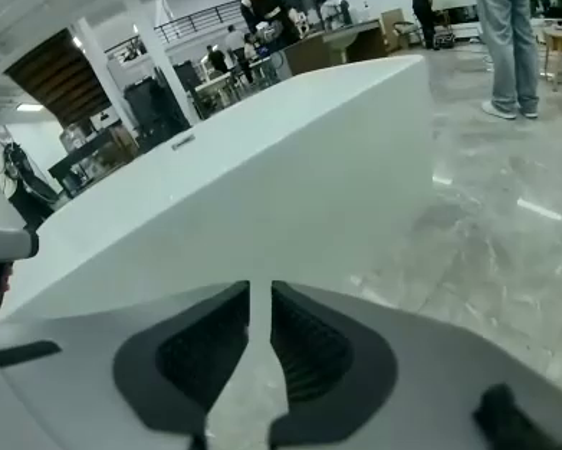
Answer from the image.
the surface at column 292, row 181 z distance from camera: 39 cm
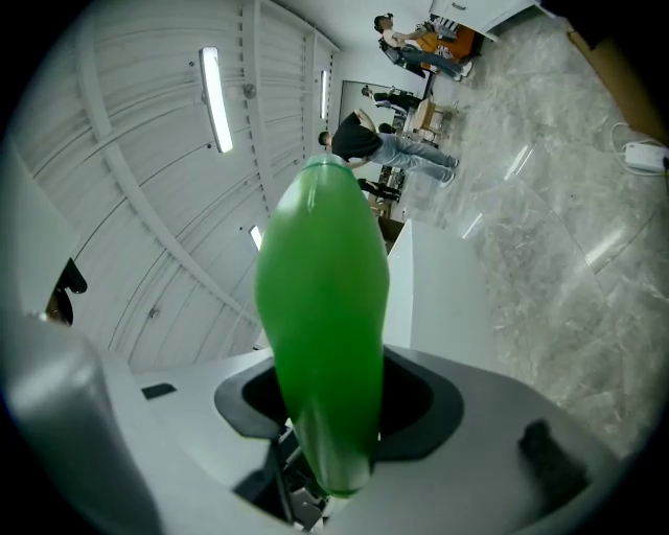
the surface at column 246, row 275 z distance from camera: 305 cm
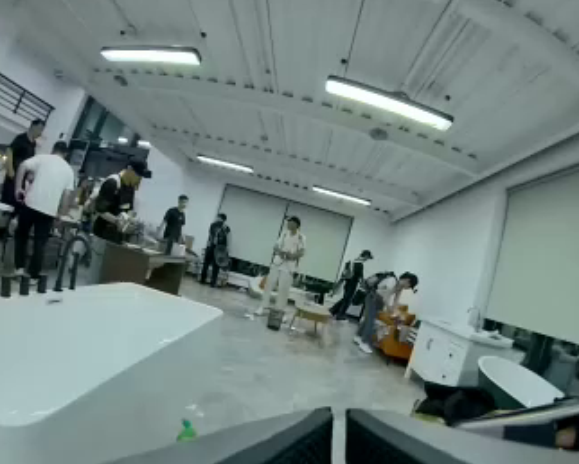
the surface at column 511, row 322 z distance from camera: 216 cm
